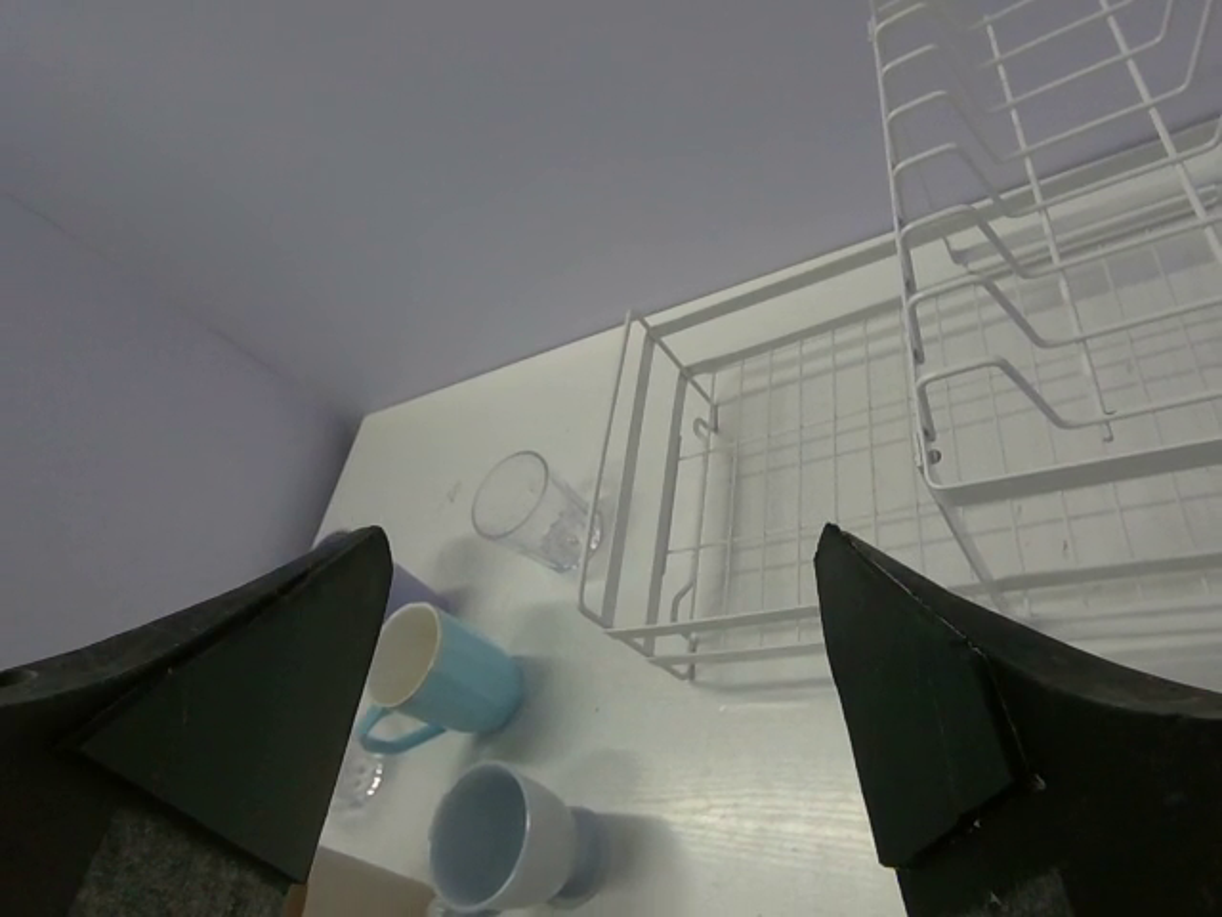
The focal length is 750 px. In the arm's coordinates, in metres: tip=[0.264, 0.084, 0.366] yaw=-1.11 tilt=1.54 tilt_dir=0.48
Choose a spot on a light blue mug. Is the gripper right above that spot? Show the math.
Light blue mug: pixel (440, 673)
Where the gripper would land: (1014, 847)
Error right in the image ≈ -0.338 m
Error up in the image ≈ 0.134 m
Image right, in the arm's axes = (cos(yaw), sin(yaw)) = (cos(-1.11), sin(-1.11)) = (0.445, -0.896)
Image up, in the arm's axes = (-sin(yaw), cos(yaw)) = (0.896, 0.445)
Move = error right * image right + error up * image up = -0.338 * (0.445, -0.896) + 0.134 * (0.896, 0.445) = (-0.030, 0.362) m
Goal = tip + move = (0.264, 0.084) + (-0.030, 0.362) = (0.234, 0.446) m
Length of the move = sqrt((-0.030)^2 + 0.362^2) = 0.363 m
Lined up (within 0.02 m)? 0.363 >= 0.02, so no
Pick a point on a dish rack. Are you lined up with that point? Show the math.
Dish rack: pixel (1007, 421)
Where the gripper would land: (1014, 847)
Error right in the image ≈ 0.072 m
Error up in the image ≈ 0.255 m
Image right, in the arm's axes = (cos(yaw), sin(yaw)) = (cos(-1.11), sin(-1.11)) = (0.445, -0.896)
Image up, in the arm's axes = (-sin(yaw), cos(yaw)) = (0.896, 0.445)
Move = error right * image right + error up * image up = 0.072 * (0.445, -0.896) + 0.255 * (0.896, 0.445) = (0.261, 0.049) m
Goal = tip + move = (0.264, 0.084) + (0.261, 0.049) = (0.525, 0.133) m
Length of the move = sqrt(0.261^2 + 0.049^2) = 0.266 m
Lined up (within 0.02 m)? 0.266 >= 0.02, so no
